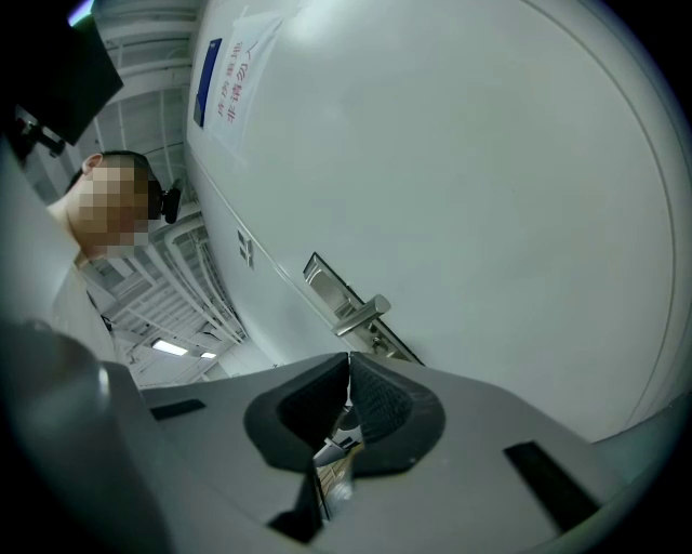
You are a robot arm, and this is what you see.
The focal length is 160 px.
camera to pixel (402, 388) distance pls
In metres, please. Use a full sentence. The z-distance from the camera to pixel (402, 388) is 0.06 m.
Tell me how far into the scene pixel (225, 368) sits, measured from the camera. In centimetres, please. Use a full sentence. The depth of pixel (225, 368) is 240 cm.
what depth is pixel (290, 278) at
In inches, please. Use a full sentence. Measured from the camera, pixel (290, 278) is 15 in away.
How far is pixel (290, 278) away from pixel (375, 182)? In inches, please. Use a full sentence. Pixel (290, 278) and pixel (375, 182) are 12 in apart.
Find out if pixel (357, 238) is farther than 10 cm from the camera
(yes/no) yes
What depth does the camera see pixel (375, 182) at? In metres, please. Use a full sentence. The distance between the lens and pixel (375, 182) is 0.17 m.
